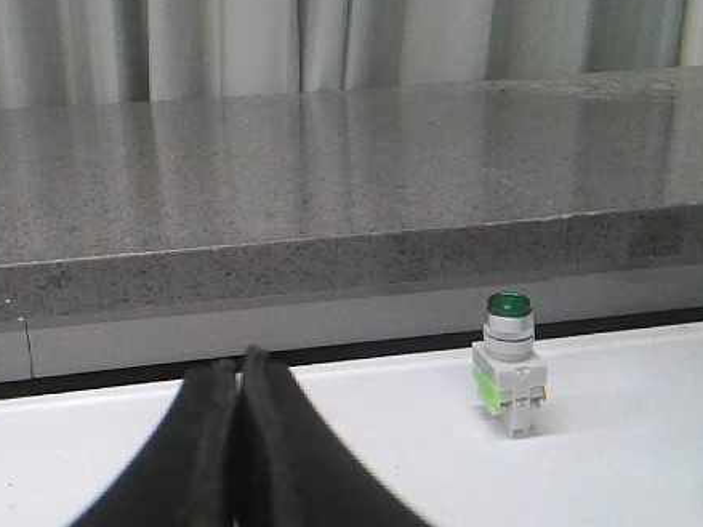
Q1. Report the depth value at the green-capped switch. (Unit: cm) Just the number.
A1. 44.9

Q2. need width of the green-capped switch
(Unit: cm) Just the number.
A2. 4.1

Q3. Need to know how long the green-capped switch is before moving on. (Unit: cm) Just the number.
A3. 8.5

